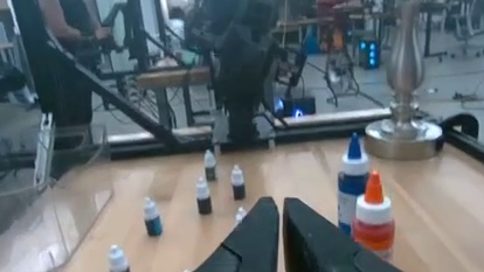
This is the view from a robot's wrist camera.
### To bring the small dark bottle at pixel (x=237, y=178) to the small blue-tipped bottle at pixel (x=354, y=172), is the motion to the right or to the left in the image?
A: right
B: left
A: right

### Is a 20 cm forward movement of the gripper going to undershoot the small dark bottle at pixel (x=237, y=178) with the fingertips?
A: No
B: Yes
B: Yes

